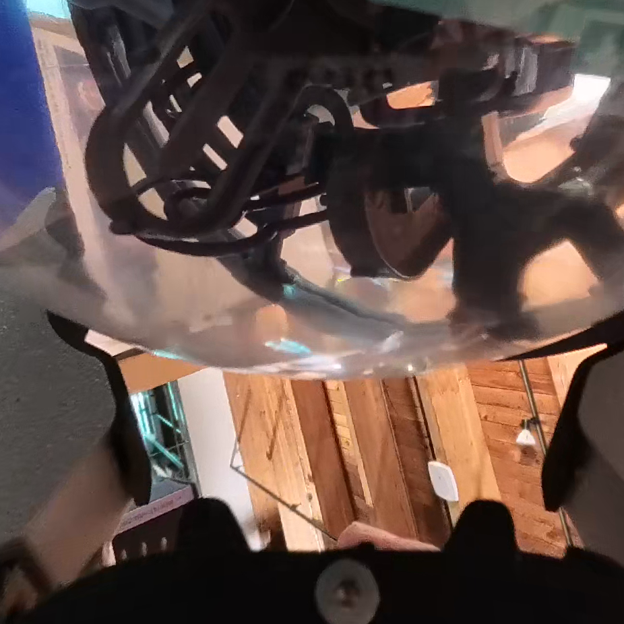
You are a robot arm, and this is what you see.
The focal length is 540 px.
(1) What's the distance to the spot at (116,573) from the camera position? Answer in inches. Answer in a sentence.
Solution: The depth is 2.3 in.
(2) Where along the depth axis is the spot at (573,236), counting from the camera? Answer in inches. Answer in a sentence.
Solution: It's roughly 2.3 in from the lens.
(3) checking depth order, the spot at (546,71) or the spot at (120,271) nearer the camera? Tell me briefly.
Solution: The spot at (546,71), by the look of it.
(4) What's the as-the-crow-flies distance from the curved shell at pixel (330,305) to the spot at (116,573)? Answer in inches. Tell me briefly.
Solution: Somewhere around 1.4 in.
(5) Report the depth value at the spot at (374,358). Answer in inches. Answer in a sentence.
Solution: The spot at (374,358) sits about 3.0 in away.
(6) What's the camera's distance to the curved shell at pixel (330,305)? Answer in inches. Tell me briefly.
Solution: Approximately 2.8 in.
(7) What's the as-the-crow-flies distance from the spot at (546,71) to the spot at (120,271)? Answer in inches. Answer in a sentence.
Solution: It comes to 2.1 in.
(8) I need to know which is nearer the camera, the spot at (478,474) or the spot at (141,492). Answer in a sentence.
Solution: The spot at (141,492) is the nearer one.
